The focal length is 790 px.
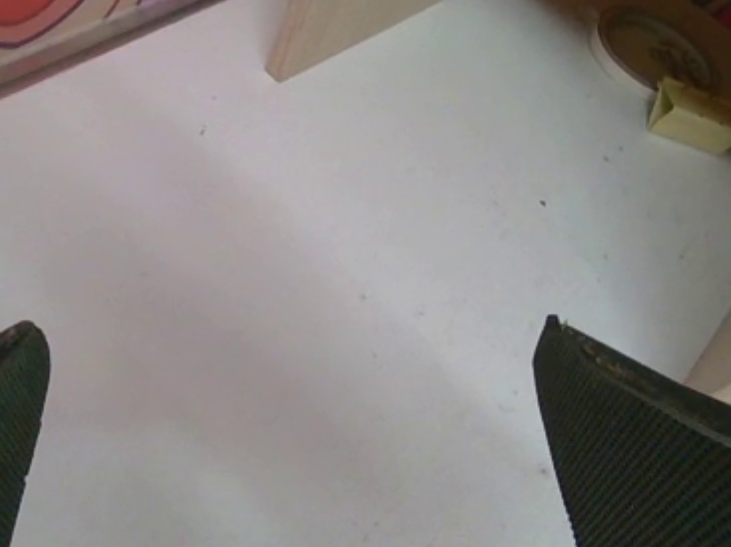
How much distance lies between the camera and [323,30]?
39.0 centimetres

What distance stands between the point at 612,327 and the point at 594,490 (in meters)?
0.276

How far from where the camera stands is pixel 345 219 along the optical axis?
1.191ft

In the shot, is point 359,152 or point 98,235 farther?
point 359,152

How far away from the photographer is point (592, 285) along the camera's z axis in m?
0.397

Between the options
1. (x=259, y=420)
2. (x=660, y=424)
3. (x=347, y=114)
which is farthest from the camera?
(x=347, y=114)

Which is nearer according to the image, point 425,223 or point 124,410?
point 124,410

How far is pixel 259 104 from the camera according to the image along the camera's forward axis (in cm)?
38.4

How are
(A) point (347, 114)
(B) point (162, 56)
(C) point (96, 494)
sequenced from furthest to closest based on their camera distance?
(A) point (347, 114) > (B) point (162, 56) > (C) point (96, 494)

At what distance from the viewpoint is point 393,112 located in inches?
16.36

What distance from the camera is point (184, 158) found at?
349 millimetres

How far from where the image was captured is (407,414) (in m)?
0.318

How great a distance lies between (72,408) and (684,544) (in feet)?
0.731

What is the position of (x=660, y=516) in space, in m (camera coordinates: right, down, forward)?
(0.037, 0.030, 0.102)

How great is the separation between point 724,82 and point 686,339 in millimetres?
244

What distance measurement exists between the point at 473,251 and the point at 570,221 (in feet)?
0.227

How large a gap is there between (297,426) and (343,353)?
0.040m

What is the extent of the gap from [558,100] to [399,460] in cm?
26.5

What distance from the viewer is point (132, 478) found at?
0.867 feet

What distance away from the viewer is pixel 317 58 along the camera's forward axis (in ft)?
1.348

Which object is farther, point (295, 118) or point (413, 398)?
point (295, 118)

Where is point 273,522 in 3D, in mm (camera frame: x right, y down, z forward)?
(-32, 87, 274)

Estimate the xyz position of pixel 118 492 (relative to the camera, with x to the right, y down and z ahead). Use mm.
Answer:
(-83, 74, 260)
